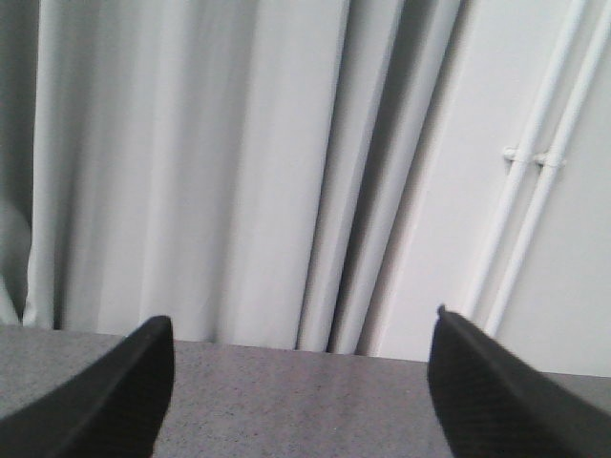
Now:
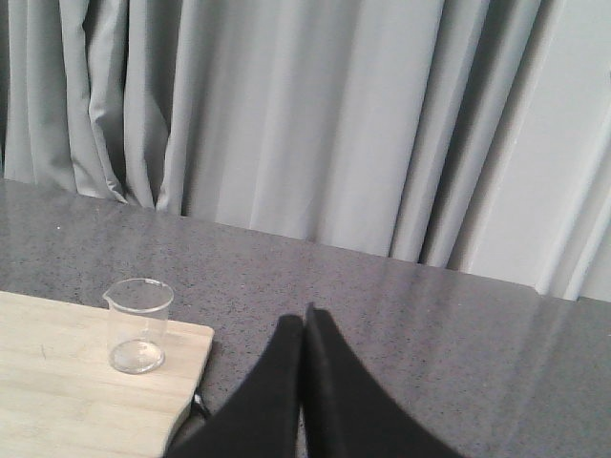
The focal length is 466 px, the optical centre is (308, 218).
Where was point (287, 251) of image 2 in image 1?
[181, 363]
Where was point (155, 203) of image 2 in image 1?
[20, 319]
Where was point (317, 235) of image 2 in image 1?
[217, 332]
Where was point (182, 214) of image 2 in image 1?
[56, 328]
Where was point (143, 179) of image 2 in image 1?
[2, 295]
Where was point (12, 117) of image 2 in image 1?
out of view
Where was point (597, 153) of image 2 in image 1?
[490, 235]
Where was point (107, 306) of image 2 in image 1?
out of view
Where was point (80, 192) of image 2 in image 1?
out of view
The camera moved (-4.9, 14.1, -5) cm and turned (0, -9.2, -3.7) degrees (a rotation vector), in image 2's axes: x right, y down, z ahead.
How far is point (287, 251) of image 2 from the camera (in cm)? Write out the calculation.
In image 1: (181, 363)
Lens distortion: small
With the camera's turn undone = (181, 363) rotated by (0, 9.2, 3.7) degrees = (250, 353)
Parallax in y = 353 − 251 = 102 px
Pixels from centre = 353 − 218 = 135 px
Depth = (focal length × move down − pixels from centre × move ahead) / parallax = (466 × 14.1 − 135 × (-5)) / 102 = (6570.6 − (-675)) / 102 = 7245.6 / 102 = 71.0 cm
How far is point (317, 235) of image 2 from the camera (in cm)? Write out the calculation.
In image 1: (217, 332)
Lens distortion: small
With the camera's turn undone = (217, 332) rotated by (0, 9.2, 3.7) degrees = (286, 326)
Parallax in y = 326 − 235 = 91 px
Pixels from centre = 326 − 218 = 108 px
Depth = (focal length × move down − pixels from centre × move ahead) / parallax = (466 × 14.1 − 108 × (-5)) / 91 = (6570.6 − (-540)) / 91 = 7110.6 / 91 = 78.1 cm
